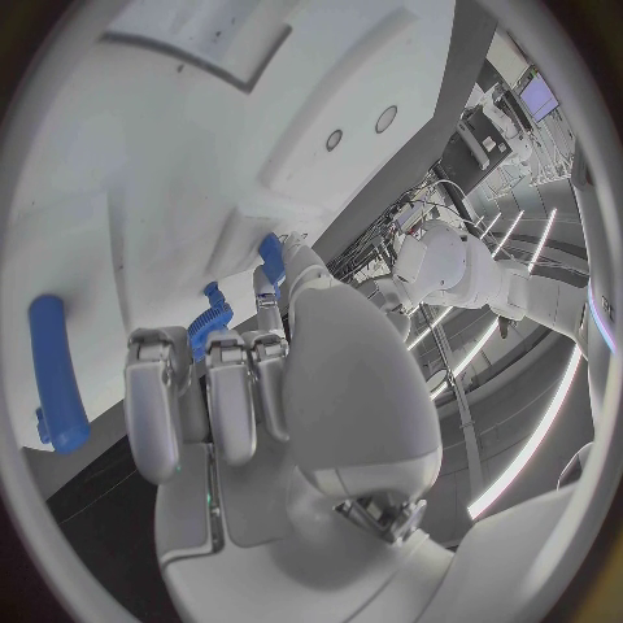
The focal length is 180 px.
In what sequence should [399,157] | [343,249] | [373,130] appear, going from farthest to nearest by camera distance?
[343,249]
[399,157]
[373,130]

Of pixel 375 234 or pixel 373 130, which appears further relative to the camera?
pixel 375 234

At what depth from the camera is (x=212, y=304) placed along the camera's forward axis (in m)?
0.133

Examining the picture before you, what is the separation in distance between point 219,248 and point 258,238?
2.9 centimetres

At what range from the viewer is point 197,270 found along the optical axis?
10.7 cm

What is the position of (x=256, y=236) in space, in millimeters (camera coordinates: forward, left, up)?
(117, 35, 42)

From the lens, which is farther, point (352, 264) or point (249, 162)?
point (352, 264)

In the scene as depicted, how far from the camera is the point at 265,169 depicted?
0.081 meters

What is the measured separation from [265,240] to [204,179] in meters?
0.067

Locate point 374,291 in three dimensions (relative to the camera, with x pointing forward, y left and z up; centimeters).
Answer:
(27.3, -11.3, 2.6)

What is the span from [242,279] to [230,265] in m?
0.055

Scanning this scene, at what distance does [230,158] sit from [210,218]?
1.17 inches

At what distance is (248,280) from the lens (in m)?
0.191

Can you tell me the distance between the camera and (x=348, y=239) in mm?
443

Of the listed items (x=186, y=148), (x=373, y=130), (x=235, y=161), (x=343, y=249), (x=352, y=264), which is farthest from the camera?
(x=352, y=264)

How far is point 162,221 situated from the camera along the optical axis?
2.34 inches

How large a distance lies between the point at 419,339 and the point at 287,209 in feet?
16.621

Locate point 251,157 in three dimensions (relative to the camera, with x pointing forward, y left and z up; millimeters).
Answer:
(70, 26, 59)

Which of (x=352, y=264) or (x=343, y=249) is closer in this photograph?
(x=343, y=249)

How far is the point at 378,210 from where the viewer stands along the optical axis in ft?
1.335

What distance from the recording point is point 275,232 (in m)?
0.131

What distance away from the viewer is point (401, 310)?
254 mm
